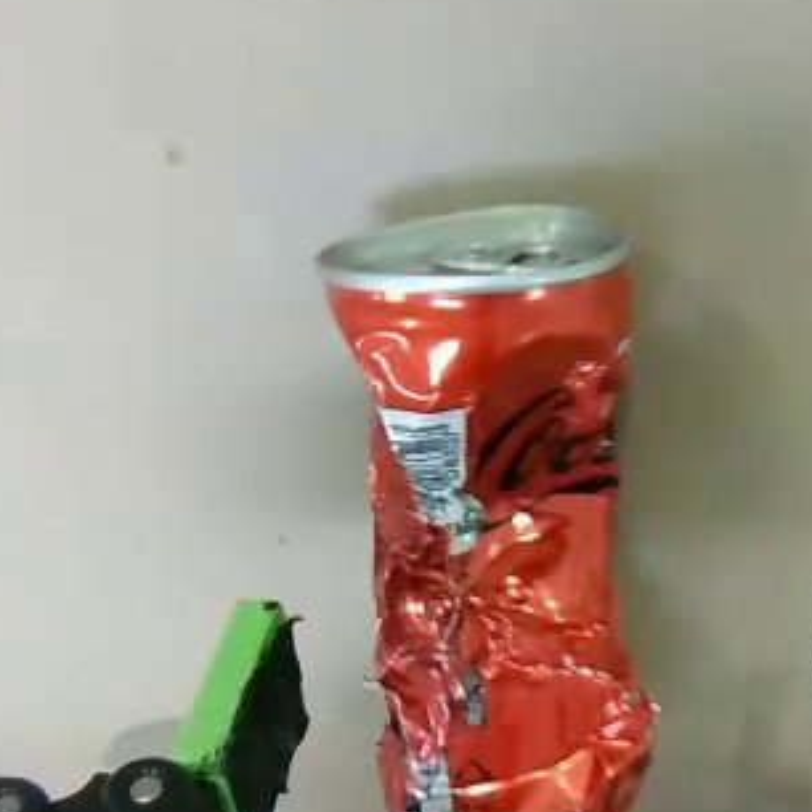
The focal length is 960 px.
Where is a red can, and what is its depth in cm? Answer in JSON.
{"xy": [486, 537], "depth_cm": 16.1}
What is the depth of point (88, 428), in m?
0.201
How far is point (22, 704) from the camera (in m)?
0.230
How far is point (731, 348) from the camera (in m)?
0.189
